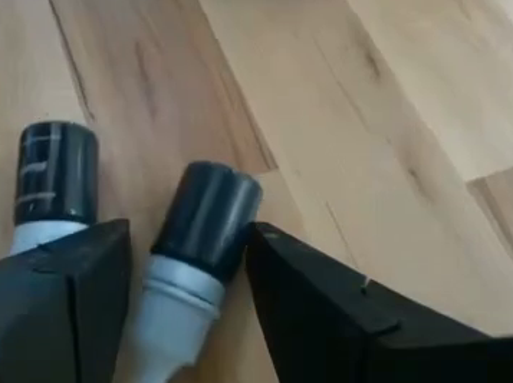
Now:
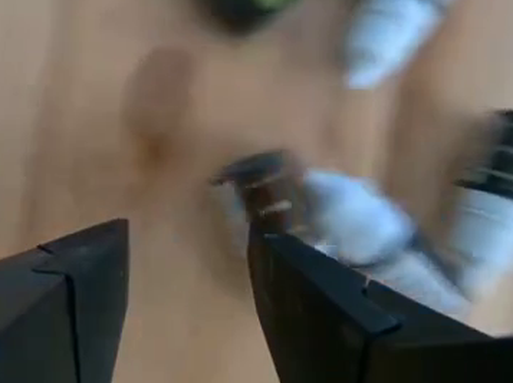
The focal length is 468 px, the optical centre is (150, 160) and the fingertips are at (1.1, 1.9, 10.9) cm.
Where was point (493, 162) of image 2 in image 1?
[22, 189]
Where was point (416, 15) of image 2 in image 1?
out of view
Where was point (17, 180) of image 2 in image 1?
out of view
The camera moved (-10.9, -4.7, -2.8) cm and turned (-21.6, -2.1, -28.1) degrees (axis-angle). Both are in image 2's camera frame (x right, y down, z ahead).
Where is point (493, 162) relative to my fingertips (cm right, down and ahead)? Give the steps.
In image 1: (22, 189)
Lens distortion: small
Corrected for the turn = (22, 189) rotated by (21.6, 2.1, 28.1) degrees = (77, -50)
Shift in x = 77 - 493 = -416 px
Pixels from centre = 77 - 150 = -73 px
Depth = (focal length × move right - pixels from centre × move ahead) / shift = (468 × (-10.9) - (-73) × (-2.8)) / (-416) = (-5101.2 - 204.4) / (-416) = -5305.6 / (-416) = 12.8 cm
Right of the camera = (x - centre x) × depth / focal length = (493 - 150) × 12.8 / 468 = 9.4 cm
Down from the camera = (y - centre y) × depth / focal length = (162 - 160) × 12.8 / 468 = 0.1 cm
Offset = (right, down, depth) - fingertips = (9.4, 0.1, 12.8) - (1.1, 1.9, 10.9) = (8.3, -1.8, 1.9) cm
Between the fingers? no
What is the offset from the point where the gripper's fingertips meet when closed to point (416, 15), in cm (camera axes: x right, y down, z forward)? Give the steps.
In image 1: out of view, so can't triangulate
Estimated depth ≈ 12.2 cm
Right of the camera = (x - centre x) × depth / focal length = (416 - 150) × 12.2 / 468 = 6.9 cm
Down from the camera = (y - centre y) × depth / focal length = (15 - 160) × 12.2 / 468 = -3.8 cm
Offset = (right, down, depth) - fingertips = (6.9, -3.8, 12.2) - (1.1, 1.9, 10.9) = (5.8, -5.7, 1.3) cm
Between the fingers? no
